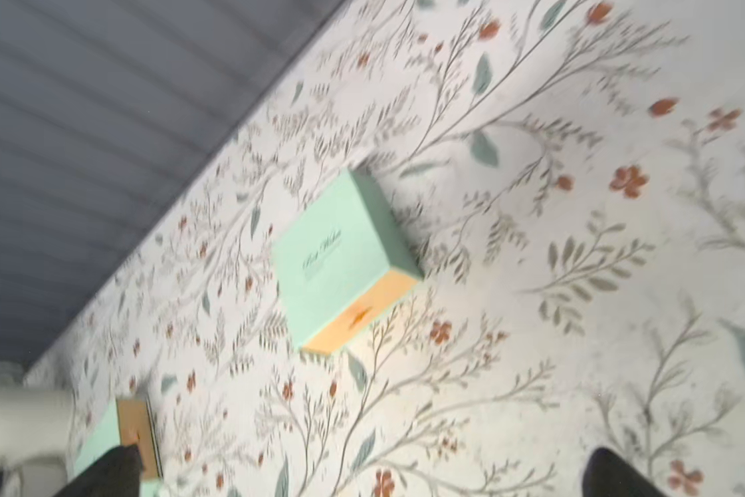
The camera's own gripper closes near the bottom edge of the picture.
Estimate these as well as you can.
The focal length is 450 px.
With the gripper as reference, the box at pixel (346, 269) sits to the left.
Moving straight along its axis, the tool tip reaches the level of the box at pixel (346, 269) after 18.6 centimetres.
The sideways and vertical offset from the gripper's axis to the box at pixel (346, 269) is 1.4 centimetres to the left and 7.0 centimetres down.
